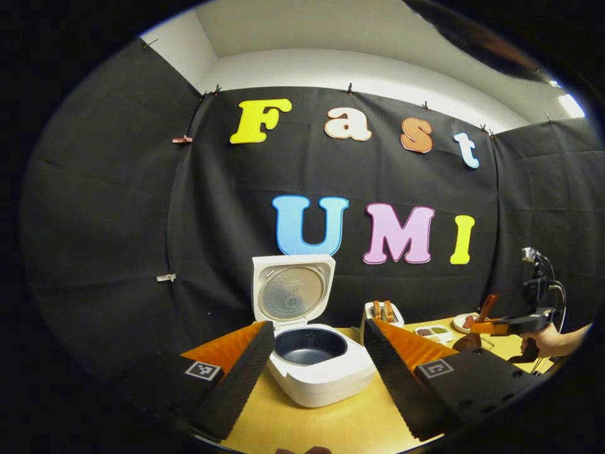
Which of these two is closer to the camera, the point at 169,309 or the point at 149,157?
the point at 149,157

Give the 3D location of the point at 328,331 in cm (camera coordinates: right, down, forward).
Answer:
(7.2, 35.2, 52.4)

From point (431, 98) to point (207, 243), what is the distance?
1.678m

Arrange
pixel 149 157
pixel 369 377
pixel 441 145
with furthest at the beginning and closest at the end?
pixel 441 145 > pixel 149 157 > pixel 369 377

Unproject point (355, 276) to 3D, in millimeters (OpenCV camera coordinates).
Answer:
(237, 252, 856)

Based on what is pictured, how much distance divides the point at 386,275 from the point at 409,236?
0.236 meters

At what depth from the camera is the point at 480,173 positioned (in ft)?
2.740

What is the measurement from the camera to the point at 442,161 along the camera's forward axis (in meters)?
0.853

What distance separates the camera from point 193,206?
872mm

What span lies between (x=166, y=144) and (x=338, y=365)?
114.0 centimetres

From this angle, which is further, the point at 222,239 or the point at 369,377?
the point at 222,239

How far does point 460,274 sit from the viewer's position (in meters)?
0.833

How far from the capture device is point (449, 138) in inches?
33.29

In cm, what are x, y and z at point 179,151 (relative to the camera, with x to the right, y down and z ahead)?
(-63.9, -44.1, 83.4)

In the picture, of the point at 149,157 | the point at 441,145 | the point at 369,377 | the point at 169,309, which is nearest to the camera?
the point at 369,377

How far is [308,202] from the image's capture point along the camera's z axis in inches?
34.24

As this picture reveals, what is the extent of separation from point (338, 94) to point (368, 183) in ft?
2.040

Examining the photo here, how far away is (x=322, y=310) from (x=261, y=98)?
117.1cm

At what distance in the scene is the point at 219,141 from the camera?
2.868 feet

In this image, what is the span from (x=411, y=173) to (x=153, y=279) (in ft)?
4.391

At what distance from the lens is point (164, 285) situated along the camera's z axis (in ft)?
2.480

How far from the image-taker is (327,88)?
0.883 m
